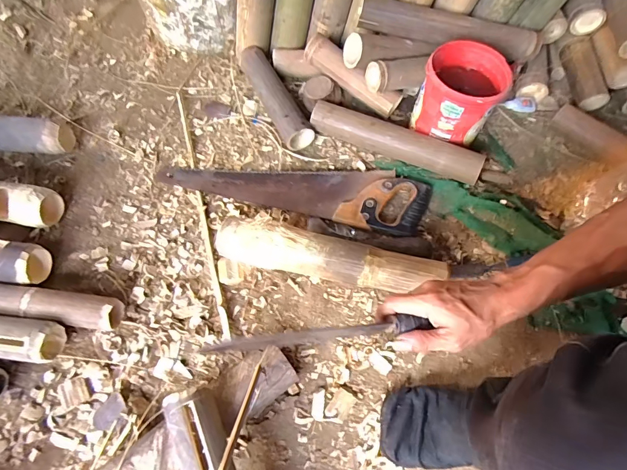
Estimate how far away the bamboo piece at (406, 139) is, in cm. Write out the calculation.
Edges: (312, 114), (481, 171)
Physical size ≈ 34.2 cm
Apparent size = √((481 − 312)² + (171 − 114)²) = 178 px
Focal length ≈ 380 px
Distance from the camera = focal length × physical size / apparent size = 380 × 34.2 / 178 = 73.0 cm
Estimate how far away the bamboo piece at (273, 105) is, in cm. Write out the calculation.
Edges: (243, 50), (305, 147)
Physical size ≈ 24.1 cm
Apparent size = √((305 − 243)² + (147 − 50)²) = 115 px
Distance from the camera = focal length × physical size / apparent size = 380 × 24.1 / 115 = 79.6 cm
